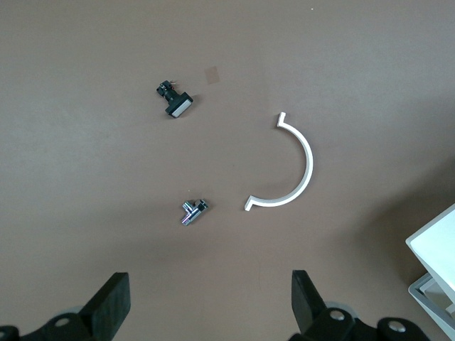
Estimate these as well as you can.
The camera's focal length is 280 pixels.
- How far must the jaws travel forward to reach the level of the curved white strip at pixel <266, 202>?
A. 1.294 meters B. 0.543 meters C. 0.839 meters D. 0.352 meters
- D.
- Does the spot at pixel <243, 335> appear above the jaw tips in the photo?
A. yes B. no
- B.
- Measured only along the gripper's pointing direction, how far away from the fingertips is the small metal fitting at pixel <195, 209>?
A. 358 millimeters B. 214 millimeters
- A.
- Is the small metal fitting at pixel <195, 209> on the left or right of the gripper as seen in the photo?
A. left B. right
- A.
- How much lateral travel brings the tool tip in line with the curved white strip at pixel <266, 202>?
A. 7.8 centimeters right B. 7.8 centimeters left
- A.
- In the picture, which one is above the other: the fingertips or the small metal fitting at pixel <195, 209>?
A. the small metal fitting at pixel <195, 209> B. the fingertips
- A.
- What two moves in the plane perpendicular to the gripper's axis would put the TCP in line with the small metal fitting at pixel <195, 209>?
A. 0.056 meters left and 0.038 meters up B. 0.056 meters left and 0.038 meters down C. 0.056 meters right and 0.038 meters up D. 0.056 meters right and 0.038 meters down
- B.
